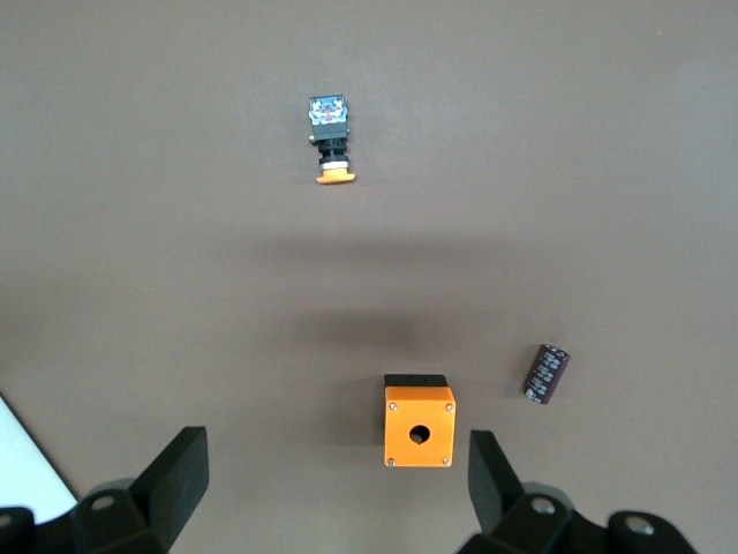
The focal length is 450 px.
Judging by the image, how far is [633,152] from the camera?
1.516ft

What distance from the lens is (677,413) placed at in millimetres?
534

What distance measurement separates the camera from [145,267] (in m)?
0.483

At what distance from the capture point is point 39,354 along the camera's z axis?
50.5cm

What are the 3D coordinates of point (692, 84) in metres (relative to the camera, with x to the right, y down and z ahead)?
(0.324, -0.196, 0.447)

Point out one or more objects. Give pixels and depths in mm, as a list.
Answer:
- small dark cylinder [549, 372]: 492 mm

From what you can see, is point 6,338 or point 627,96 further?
point 6,338

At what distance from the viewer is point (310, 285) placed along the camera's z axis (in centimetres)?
49.1

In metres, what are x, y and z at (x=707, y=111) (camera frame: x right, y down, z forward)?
(0.344, -0.172, 0.453)

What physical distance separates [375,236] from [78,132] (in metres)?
0.320

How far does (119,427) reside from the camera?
20.78 inches

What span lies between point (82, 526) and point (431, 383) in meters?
0.423

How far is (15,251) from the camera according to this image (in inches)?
18.79

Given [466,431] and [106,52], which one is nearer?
[106,52]

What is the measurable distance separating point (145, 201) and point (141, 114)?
87 mm

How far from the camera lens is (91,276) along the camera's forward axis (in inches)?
19.09

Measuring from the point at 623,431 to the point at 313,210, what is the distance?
1.488 ft
